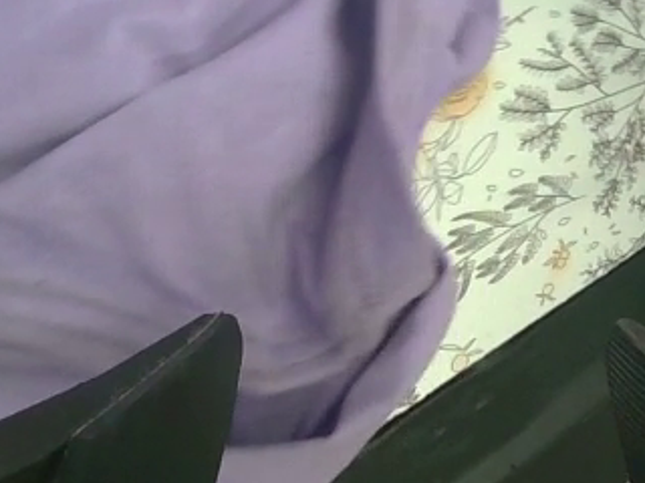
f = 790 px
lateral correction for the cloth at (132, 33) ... left
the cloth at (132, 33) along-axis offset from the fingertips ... 5.3 centimeters
